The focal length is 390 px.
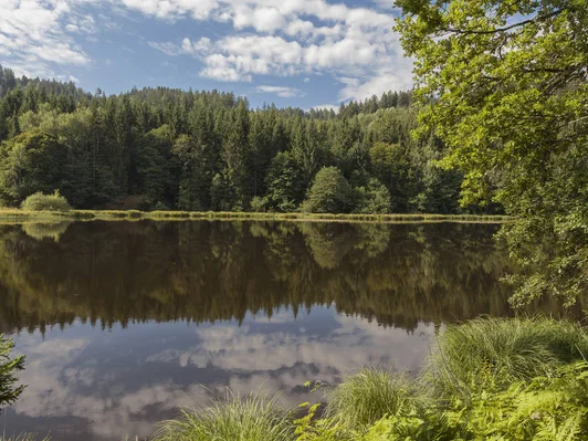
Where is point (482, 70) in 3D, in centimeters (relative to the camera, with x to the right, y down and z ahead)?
(367, -293, 756)

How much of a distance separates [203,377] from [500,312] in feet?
34.6

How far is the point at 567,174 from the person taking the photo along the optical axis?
6945mm

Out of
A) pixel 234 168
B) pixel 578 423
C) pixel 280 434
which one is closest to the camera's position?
pixel 578 423

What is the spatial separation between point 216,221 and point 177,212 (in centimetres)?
1003

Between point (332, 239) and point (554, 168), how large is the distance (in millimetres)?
29512

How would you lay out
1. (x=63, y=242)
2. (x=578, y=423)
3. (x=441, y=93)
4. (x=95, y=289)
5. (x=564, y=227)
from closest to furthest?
(x=578, y=423)
(x=564, y=227)
(x=441, y=93)
(x=95, y=289)
(x=63, y=242)

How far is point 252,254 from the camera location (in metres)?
26.5

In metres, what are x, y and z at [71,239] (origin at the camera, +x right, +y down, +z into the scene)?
(-18.31, 1.55, 32.88)

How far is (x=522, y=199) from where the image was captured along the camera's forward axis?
26.5 ft

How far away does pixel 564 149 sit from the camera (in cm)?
739

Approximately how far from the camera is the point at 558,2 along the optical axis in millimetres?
6663

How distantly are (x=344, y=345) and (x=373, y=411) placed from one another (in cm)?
542

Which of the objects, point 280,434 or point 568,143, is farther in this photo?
point 568,143

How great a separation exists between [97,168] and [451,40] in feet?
259

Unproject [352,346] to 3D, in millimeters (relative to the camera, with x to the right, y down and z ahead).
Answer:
(1614, 3502, 10872)

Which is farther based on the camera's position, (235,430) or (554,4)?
(554,4)

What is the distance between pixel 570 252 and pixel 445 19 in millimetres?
5319

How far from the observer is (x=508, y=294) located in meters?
16.3

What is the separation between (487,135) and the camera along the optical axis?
6.84 m

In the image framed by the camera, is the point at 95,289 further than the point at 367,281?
No

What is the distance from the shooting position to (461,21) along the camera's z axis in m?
7.25

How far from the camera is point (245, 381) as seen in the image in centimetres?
852
